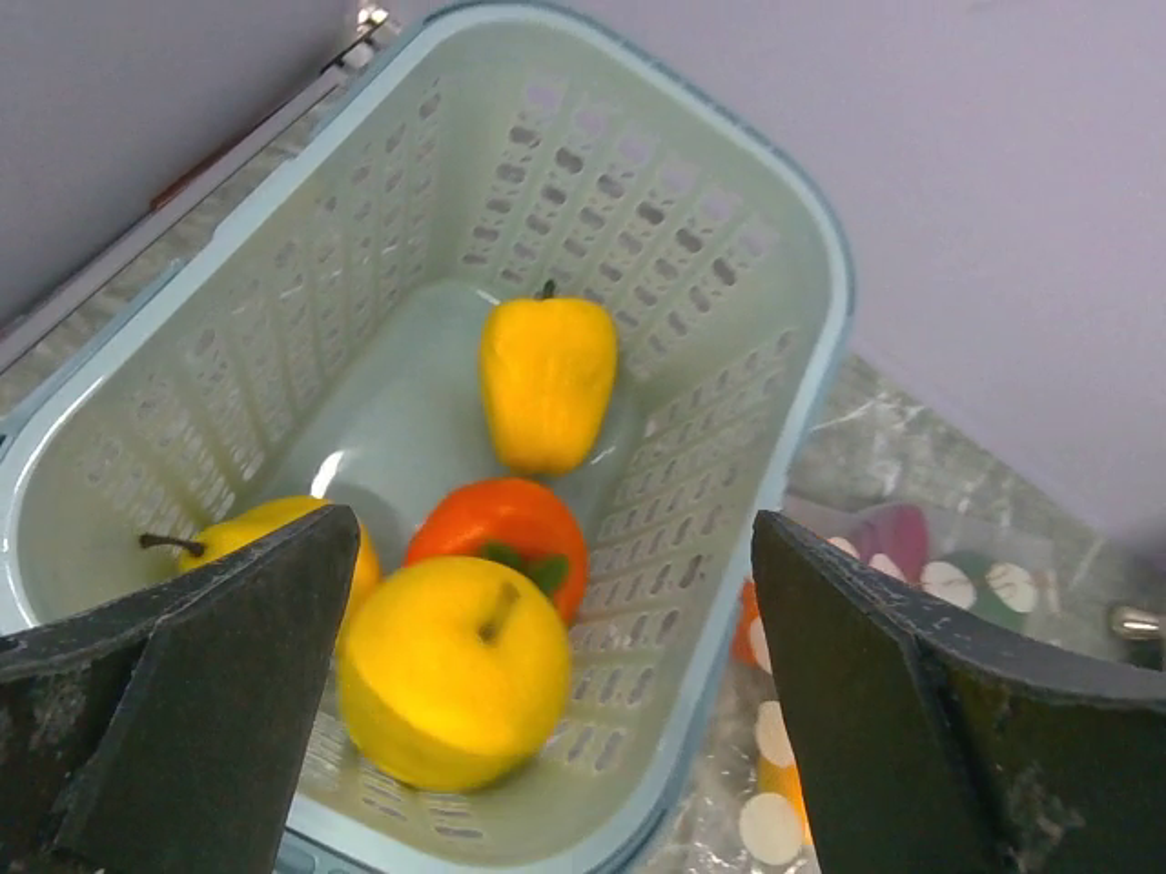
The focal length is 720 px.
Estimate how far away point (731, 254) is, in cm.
32.3
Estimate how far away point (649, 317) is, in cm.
37.9
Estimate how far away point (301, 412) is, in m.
0.341
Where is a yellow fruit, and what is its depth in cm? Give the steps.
Pixel: (456, 654)
Edges: (453, 558), (453, 791)
Span in the image = 791 - 558 = 233 px
Actual span: about 7.9 cm
Distance = focal length * actual span / span in the image = 720 * 7.9 / 233 = 24.4 cm
